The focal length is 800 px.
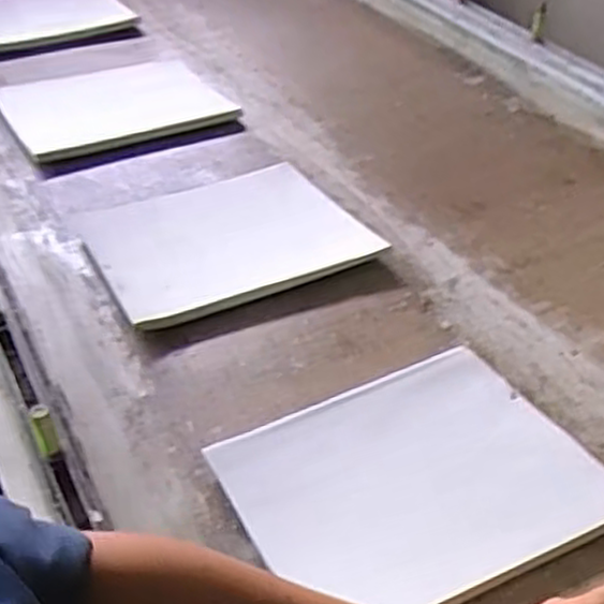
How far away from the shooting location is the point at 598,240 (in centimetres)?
87.4

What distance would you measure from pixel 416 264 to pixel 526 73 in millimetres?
518

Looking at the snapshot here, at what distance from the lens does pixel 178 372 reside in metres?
0.709

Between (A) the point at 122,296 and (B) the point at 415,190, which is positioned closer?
(A) the point at 122,296

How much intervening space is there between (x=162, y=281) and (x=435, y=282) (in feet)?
0.884

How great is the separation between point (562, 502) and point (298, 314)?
31.5 centimetres

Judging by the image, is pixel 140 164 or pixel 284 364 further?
pixel 140 164

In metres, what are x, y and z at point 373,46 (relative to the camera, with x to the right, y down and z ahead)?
(0.115, -0.394, 1.330)

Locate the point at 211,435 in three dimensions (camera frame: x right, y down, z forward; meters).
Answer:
(-0.074, 0.110, 0.652)

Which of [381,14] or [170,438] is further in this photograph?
[381,14]

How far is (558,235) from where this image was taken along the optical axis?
895 millimetres

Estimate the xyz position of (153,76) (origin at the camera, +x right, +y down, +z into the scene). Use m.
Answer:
(-0.202, -0.303, 1.172)

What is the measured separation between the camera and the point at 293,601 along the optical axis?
1.241 feet

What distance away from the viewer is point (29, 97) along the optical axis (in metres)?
1.188

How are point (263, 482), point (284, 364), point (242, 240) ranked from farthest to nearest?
point (242, 240) > point (284, 364) > point (263, 482)

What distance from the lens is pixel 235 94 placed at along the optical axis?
1.140 metres

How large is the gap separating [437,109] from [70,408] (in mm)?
715

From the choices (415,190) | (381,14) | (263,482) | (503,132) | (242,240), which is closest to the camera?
(263,482)

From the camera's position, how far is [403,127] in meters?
1.109

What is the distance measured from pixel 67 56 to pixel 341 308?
0.784 m

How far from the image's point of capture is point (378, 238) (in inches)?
33.23

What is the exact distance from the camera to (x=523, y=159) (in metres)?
1.013

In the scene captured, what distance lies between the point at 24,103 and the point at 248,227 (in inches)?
20.04
